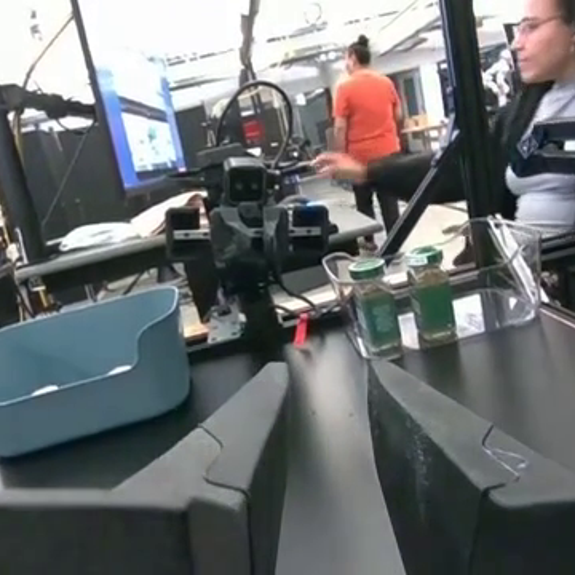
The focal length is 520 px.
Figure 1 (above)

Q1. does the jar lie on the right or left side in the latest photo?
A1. right

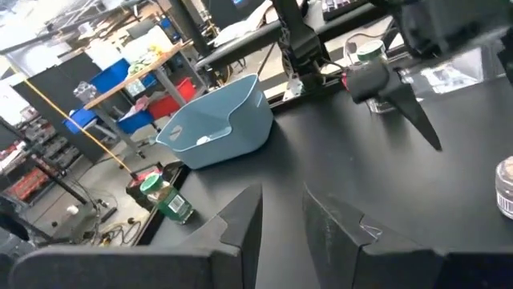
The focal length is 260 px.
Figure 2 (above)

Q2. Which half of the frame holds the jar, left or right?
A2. left

